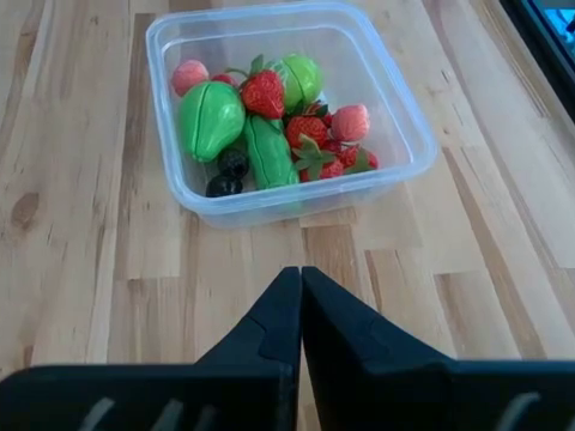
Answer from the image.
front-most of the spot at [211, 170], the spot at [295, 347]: the spot at [295, 347]
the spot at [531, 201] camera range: 33.2 cm
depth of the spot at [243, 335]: 6.6 cm
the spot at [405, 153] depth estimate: 27.0 cm
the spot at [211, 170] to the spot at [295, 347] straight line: 25.6 cm
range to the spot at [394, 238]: 29.9 cm
